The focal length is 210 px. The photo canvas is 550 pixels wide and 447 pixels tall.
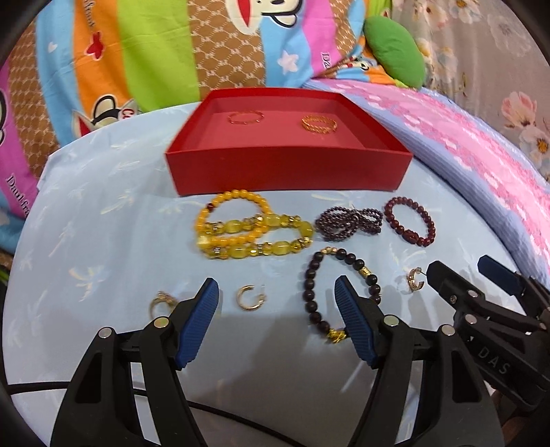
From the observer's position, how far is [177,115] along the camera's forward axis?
1.056 feet

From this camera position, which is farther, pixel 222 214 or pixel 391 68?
pixel 391 68

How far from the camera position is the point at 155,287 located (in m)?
0.132

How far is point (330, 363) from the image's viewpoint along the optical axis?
0.340ft

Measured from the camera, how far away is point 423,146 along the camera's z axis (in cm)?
24.9

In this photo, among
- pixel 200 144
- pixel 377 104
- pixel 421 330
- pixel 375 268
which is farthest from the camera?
pixel 377 104

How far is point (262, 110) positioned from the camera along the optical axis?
1.146ft

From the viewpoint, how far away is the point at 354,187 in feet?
0.669

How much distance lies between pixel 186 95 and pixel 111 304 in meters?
0.386

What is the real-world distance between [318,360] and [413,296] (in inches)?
3.48

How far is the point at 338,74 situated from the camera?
464mm

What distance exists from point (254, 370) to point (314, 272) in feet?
0.249

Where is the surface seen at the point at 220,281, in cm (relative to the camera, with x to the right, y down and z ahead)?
(-3.8, 4.0, 14.0)

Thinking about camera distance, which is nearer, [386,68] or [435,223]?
[435,223]

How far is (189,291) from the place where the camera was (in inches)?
5.22

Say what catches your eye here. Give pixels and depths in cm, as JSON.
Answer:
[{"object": "red box", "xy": [287, 169], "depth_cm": 18.1}]

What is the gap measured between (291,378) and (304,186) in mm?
161

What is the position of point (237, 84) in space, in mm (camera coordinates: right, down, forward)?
(-76, -279, 354)
